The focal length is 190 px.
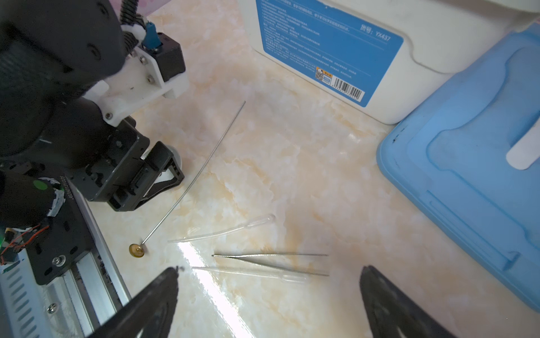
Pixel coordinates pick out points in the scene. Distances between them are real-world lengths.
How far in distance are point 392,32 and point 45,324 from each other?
47.6cm

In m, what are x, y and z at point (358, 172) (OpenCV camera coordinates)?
(0.120, 0.004, 0.253)

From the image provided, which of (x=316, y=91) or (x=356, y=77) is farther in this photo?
(x=316, y=91)

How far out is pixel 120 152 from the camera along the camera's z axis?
6.21 inches

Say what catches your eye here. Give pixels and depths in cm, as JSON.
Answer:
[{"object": "metal tweezers", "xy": [237, 257], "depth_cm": 23.3}]

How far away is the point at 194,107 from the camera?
0.310 meters

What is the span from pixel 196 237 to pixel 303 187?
152mm

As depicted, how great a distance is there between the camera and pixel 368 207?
23.8 cm

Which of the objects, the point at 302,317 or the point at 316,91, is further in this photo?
the point at 316,91

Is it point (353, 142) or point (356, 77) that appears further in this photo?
point (353, 142)

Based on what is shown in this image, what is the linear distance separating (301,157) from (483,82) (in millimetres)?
271

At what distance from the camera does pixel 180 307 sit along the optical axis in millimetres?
222

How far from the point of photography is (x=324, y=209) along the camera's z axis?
0.242 meters

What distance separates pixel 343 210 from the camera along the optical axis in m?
0.240

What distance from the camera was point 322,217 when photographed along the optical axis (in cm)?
24.0

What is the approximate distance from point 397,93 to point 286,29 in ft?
0.508

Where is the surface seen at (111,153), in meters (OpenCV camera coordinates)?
(-0.132, -0.013, 0.159)

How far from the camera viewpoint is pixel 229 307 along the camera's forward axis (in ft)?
0.714
